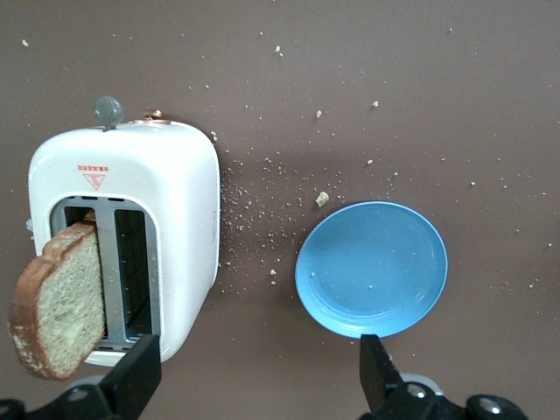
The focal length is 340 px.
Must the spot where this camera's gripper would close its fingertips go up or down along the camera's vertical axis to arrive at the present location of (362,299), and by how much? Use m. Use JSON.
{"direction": "down", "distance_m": 0.058}

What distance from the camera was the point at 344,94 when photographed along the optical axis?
39.8cm

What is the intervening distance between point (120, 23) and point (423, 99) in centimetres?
35.7

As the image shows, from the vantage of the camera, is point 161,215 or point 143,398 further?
point 161,215

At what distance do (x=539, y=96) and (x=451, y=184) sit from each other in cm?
13.8

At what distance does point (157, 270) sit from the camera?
0.286 m

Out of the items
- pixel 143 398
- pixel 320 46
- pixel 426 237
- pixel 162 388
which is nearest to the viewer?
pixel 143 398

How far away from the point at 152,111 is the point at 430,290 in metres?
0.410

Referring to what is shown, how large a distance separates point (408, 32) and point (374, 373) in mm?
381

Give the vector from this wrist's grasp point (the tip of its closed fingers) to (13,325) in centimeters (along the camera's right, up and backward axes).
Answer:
(-16.7, -1.2, -5.7)

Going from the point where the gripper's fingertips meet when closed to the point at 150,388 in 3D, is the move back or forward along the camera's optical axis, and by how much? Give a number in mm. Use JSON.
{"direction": "back", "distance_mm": 27}

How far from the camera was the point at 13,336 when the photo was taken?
22.3 cm

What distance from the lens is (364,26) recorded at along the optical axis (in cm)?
37.7

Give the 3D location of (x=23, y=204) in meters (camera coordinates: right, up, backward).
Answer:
(-0.338, 0.012, -0.437)

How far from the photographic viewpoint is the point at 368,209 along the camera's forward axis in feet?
1.392

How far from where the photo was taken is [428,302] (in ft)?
1.497

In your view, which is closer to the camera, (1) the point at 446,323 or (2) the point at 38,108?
(2) the point at 38,108

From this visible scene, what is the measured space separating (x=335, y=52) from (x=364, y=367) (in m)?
0.349

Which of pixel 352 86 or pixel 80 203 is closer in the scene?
pixel 80 203

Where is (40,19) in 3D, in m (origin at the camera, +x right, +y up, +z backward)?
(-0.269, 0.215, -0.375)

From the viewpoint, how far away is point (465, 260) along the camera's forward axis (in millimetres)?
460

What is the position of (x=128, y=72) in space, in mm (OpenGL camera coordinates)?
(-179, 164, -390)

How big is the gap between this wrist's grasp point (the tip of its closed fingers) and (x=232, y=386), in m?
0.419

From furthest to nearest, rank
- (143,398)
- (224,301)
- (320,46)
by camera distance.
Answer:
(224,301)
(320,46)
(143,398)

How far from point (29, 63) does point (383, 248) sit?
482 mm

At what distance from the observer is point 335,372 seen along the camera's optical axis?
0.515m

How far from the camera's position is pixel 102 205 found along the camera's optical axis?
0.274m
